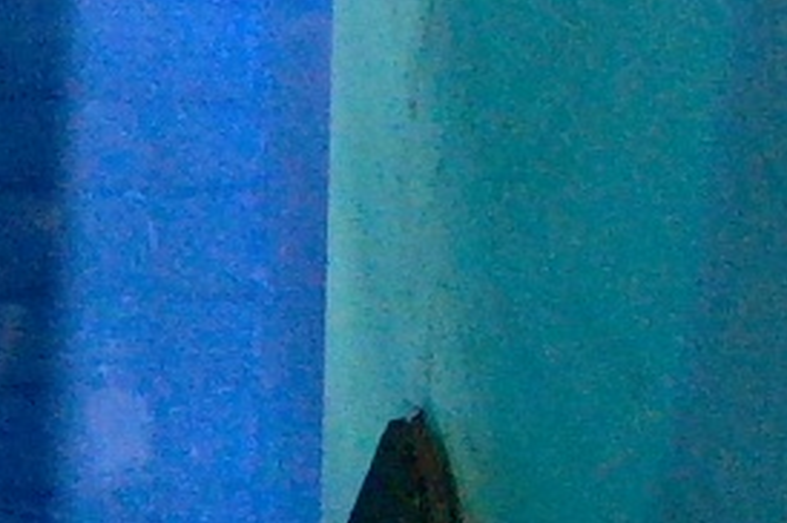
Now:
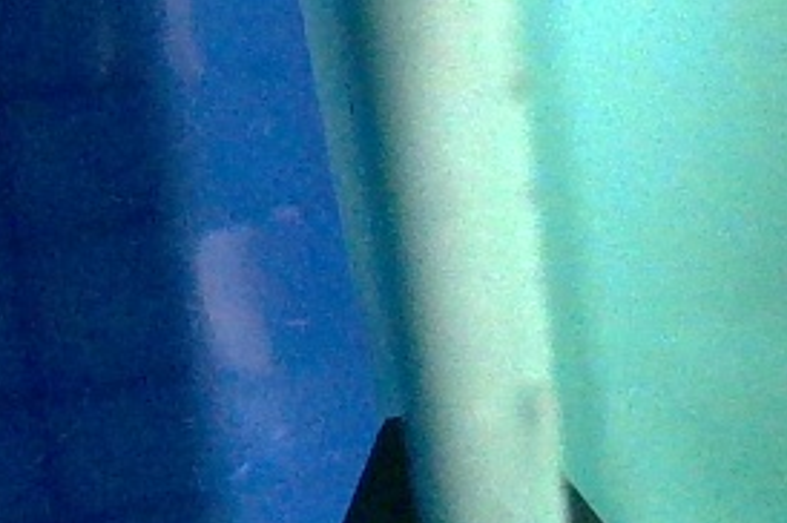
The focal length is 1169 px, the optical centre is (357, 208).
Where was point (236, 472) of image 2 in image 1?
[82, 377]
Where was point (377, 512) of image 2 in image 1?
on the gripper
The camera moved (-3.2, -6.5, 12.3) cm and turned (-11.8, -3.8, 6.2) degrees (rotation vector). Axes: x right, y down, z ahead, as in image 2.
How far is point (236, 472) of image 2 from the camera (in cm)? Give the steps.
Match in image 1: (82, 377)
Lens distortion: small
Without the rotation = (82, 377) rotated by (11.8, 3.8, -6.2) degrees = (172, 159)
Disparity in y = 159 − 472 = -313 px
Pixels from centre = 159 − 208 = -49 px
Depth = (focal length × move down − pixels from centre × move ahead) / disparity = (1169 × (-6.5) − (-49) × 12.3) / (-313) = (-7598.5 − (-602.7)) / (-313) = -6995.8 / (-313) = 22.4 cm
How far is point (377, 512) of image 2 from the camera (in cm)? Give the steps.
Match in image 1: it moves with the camera, so can't triangulate
Estimated depth ≈ 8.2 cm
